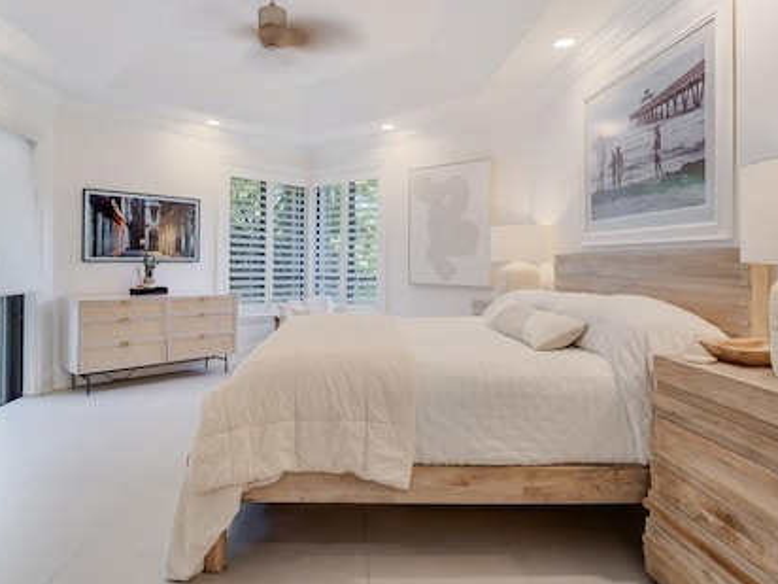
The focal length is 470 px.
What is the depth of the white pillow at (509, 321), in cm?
254.9
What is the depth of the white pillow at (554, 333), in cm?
205.5
